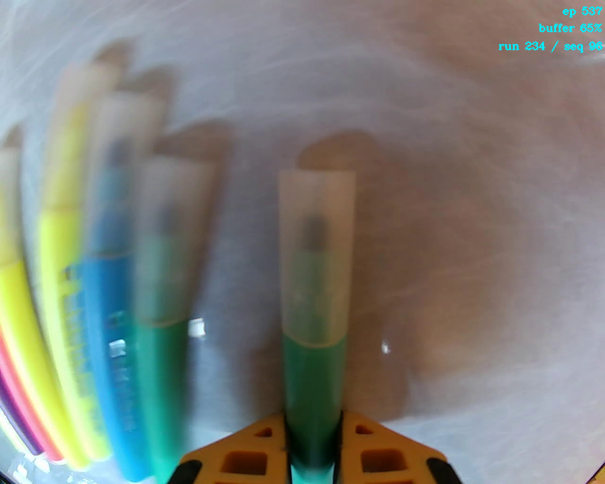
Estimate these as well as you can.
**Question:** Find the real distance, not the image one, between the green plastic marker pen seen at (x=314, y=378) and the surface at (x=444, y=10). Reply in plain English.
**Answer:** About 0.102 meters.

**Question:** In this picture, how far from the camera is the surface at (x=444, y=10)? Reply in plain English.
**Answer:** It's roughly 0.056 meters from the lens.

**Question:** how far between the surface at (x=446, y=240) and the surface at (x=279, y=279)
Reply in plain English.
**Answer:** It's about 0.043 meters.

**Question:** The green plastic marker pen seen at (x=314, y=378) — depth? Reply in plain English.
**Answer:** Somewhere near 0.073 meters.

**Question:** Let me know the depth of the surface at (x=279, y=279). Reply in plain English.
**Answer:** Approximately 0.076 meters.

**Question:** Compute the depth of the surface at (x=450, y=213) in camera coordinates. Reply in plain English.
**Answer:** Close to 0.073 meters.

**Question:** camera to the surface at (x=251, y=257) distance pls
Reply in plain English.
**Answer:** The surface at (x=251, y=257) sits about 0.074 meters away.

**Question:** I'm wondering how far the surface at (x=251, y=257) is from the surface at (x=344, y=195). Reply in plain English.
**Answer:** I get 0.026 meters.

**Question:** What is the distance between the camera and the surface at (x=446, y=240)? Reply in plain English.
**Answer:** Its depth is about 0.075 meters.

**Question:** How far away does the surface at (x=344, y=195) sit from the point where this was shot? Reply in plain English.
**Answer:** Looks like 0.070 meters.

